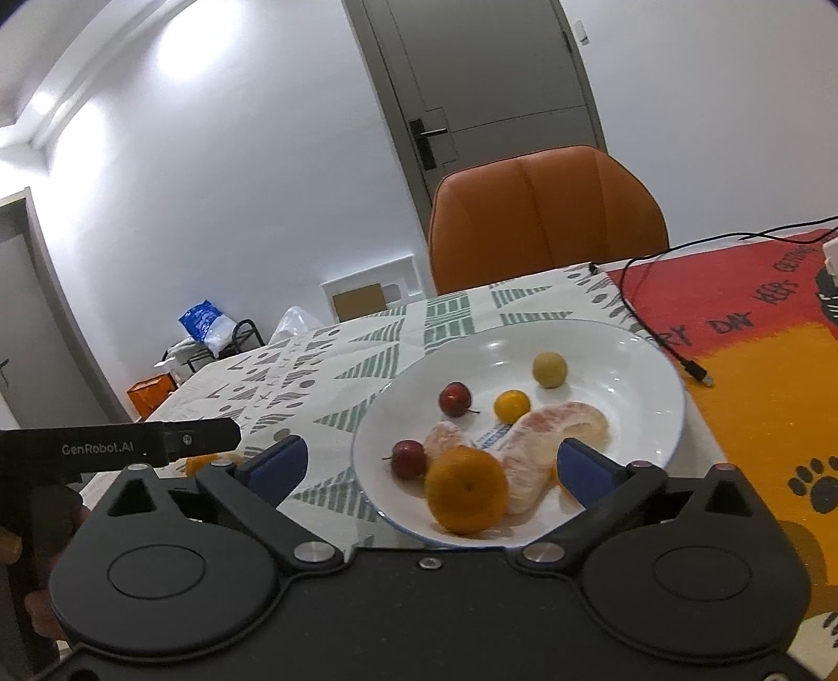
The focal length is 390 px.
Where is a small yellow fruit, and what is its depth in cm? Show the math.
Position in the image: (512, 405)
Endpoints: (496, 417), (526, 394)
Span in the image = √((526 − 496)² + (417 − 394)²) = 38 px
Real span ≈ 2.6 cm
Depth = focal length × real span ÷ span in the image = 390 × 2.6 ÷ 38 = 26.7 cm
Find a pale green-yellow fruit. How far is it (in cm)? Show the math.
Position in the image: (548, 368)
Endpoints: (531, 370), (568, 370)
Span in the image = 568 − 531 = 37 px
Real span ≈ 2.7 cm
Depth = focal length × real span ÷ span in the image = 390 × 2.7 ÷ 37 = 28.5 cm
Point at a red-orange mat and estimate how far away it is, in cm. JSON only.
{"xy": [758, 365], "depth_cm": 23.0}
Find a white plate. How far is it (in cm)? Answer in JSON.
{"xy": [649, 386], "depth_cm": 21.8}
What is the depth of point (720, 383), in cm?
23.4
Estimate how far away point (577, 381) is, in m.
0.276
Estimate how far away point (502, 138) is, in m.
1.485
